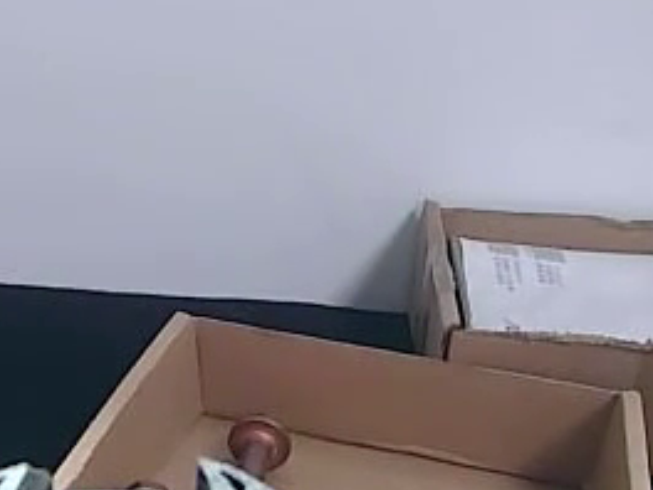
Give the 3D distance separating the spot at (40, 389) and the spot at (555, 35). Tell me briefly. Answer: I get 236 mm.
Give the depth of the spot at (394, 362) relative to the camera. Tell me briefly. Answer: The depth is 386 mm.
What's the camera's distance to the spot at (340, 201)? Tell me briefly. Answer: About 479 mm from the camera.
